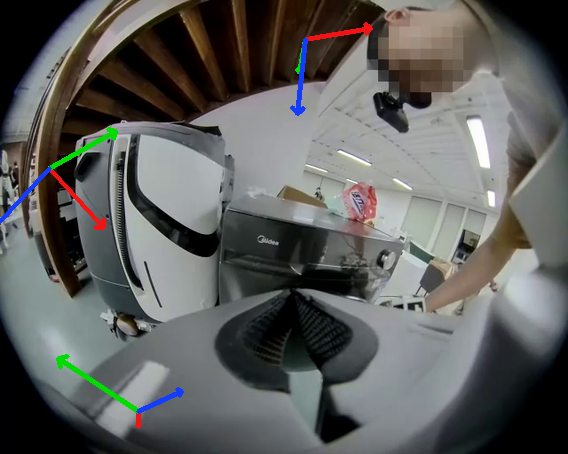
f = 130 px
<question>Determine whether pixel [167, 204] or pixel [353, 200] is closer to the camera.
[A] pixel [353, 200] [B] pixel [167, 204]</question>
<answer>B</answer>
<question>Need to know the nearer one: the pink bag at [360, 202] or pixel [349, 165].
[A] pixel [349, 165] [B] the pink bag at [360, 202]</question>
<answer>B</answer>
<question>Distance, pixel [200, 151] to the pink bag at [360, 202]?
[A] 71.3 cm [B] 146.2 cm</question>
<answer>A</answer>
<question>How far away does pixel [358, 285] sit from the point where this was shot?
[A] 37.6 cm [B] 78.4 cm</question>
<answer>A</answer>
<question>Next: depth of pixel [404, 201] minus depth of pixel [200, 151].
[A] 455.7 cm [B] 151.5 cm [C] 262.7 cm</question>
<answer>A</answer>
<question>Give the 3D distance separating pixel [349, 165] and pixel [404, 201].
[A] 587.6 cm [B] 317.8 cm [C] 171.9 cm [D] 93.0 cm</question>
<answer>B</answer>
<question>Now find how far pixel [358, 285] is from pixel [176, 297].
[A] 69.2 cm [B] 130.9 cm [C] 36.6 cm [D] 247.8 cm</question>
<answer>A</answer>
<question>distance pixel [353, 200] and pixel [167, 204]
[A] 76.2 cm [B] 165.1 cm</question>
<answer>A</answer>
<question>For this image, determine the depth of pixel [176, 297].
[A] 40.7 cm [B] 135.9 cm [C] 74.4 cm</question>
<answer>A</answer>
